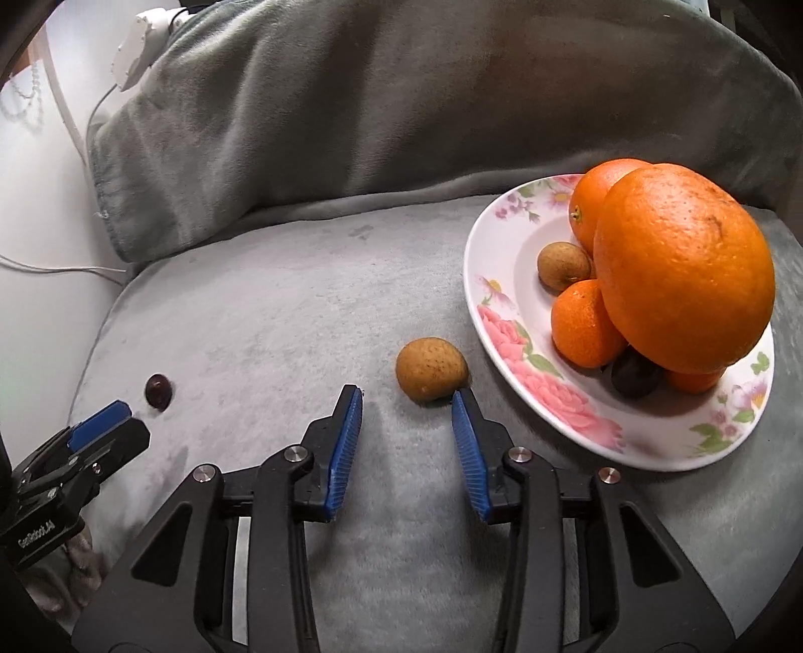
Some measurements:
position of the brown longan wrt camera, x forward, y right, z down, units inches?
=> (4.7, 0.4, 0.8)
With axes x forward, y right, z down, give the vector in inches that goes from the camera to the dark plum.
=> (3.8, 3.6, 0.9)
